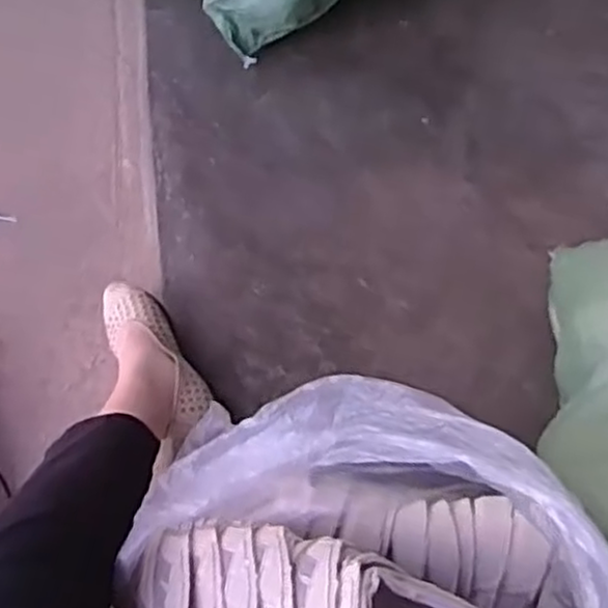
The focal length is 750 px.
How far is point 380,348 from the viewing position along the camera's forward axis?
1049 millimetres

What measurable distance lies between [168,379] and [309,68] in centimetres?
69.5

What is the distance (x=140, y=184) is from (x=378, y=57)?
0.50 m

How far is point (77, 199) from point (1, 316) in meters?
0.23

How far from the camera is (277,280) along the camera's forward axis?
1.06 metres

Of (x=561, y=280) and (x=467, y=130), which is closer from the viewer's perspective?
(x=561, y=280)

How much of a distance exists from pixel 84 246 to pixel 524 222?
0.67m

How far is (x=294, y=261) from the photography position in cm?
108.3

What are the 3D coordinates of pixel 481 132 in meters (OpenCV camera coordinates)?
(0.297, -0.288, 1.255)

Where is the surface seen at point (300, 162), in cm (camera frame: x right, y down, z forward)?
(-0.6, -23.1, 121.4)

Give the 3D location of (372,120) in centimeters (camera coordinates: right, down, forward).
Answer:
(11.8, -31.5, 127.9)

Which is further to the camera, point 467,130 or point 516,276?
point 467,130

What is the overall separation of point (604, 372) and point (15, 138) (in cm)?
96.3

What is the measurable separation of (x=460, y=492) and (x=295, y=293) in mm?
401

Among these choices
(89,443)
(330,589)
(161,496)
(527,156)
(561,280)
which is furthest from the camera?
(527,156)

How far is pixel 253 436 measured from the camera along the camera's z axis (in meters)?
0.68

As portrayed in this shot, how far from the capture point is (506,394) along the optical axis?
1038mm

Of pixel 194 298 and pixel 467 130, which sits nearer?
pixel 194 298

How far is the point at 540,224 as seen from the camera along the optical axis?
1.17 metres

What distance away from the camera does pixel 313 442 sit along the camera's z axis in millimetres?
672

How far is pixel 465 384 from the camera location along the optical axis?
1.04 metres

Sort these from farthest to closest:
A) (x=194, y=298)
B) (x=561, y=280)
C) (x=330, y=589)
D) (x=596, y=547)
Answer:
(x=194, y=298) > (x=561, y=280) > (x=330, y=589) > (x=596, y=547)

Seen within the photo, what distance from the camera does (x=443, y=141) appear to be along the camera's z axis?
4.101ft
